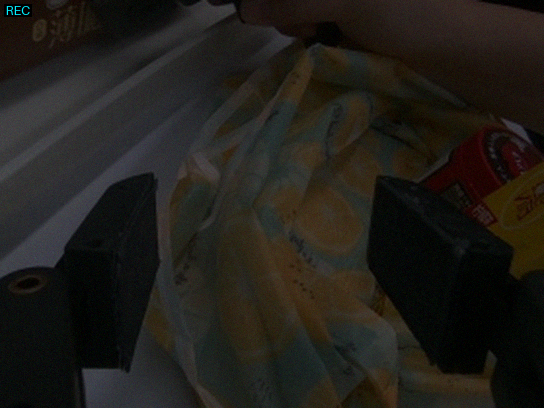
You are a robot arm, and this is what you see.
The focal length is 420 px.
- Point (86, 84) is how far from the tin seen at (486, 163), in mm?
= 212
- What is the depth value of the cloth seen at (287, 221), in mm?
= 175
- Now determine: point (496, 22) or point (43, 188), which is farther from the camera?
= point (496, 22)
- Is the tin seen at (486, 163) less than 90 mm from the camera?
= No
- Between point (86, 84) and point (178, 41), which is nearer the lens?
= point (86, 84)
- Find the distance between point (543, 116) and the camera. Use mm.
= 280
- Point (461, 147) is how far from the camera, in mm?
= 244
